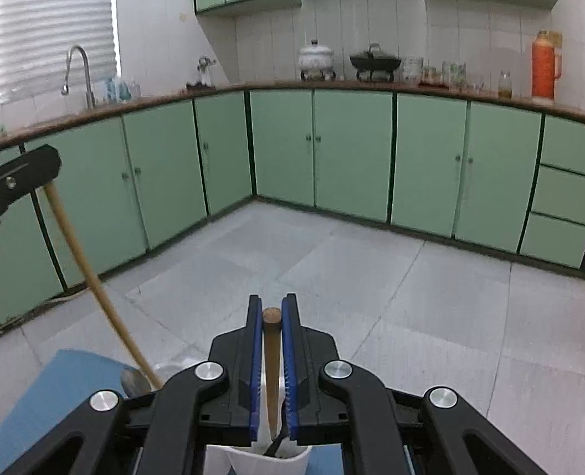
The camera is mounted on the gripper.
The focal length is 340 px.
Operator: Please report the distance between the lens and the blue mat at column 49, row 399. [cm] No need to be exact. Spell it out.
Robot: Thirty-five centimetres
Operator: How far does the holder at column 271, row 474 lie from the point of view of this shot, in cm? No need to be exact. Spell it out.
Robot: Twenty-three centimetres
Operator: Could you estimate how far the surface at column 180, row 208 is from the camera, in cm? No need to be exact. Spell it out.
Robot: One hundred seventy-seven centimetres
